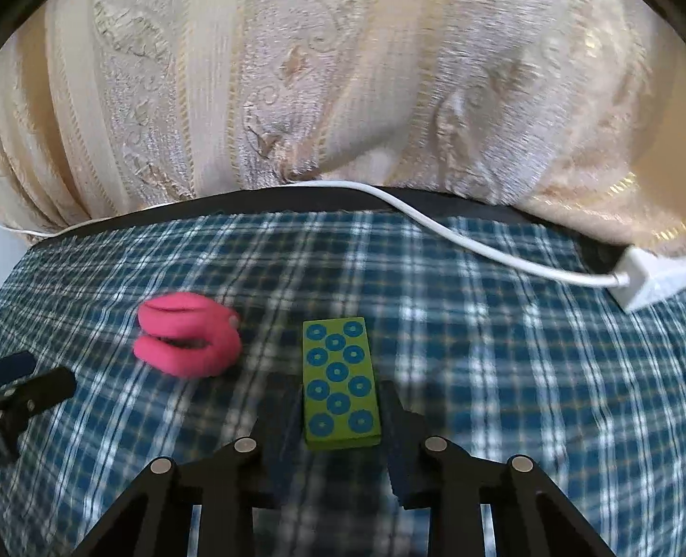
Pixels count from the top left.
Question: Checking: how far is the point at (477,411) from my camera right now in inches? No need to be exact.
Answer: Along the camera's viewing axis, the point at (477,411) is 4 in out.

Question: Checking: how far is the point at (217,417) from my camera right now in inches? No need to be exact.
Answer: Along the camera's viewing axis, the point at (217,417) is 5 in out.

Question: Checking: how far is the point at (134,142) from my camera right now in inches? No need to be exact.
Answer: Along the camera's viewing axis, the point at (134,142) is 9 in out.

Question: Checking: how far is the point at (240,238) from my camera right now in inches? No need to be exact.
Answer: Along the camera's viewing axis, the point at (240,238) is 9 in out.

